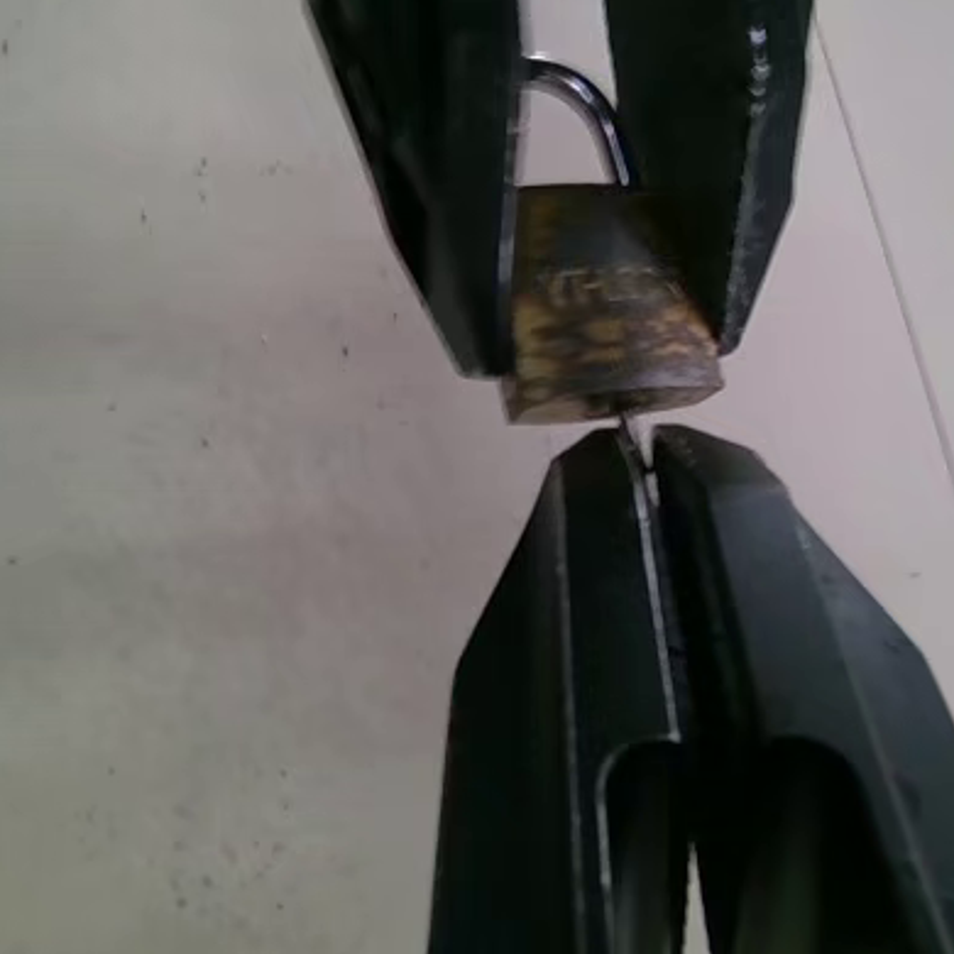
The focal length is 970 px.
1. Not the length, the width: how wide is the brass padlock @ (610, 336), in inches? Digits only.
0.7
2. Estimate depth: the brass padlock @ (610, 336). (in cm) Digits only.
9.4
